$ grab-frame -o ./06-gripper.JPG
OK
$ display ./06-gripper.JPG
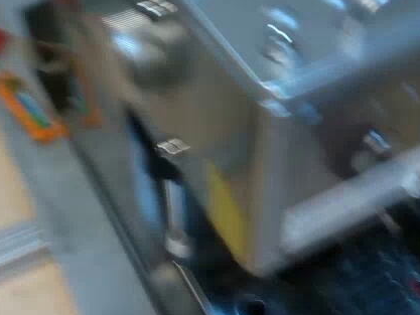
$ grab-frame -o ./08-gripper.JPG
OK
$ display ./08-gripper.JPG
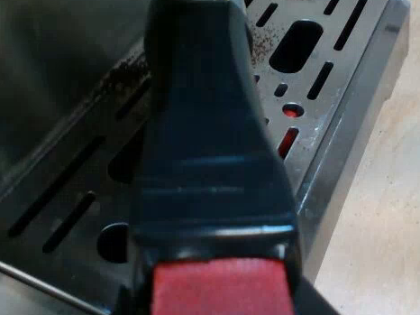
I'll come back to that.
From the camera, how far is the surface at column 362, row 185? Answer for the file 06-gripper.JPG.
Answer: 23.0 centimetres
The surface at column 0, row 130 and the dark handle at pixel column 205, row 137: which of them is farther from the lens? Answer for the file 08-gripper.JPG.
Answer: The surface at column 0, row 130
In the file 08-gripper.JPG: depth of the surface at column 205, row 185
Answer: 8.4 centimetres
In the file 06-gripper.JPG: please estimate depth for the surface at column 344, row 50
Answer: 17.3 centimetres
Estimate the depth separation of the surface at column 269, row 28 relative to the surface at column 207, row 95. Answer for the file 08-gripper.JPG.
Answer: 23.2 centimetres
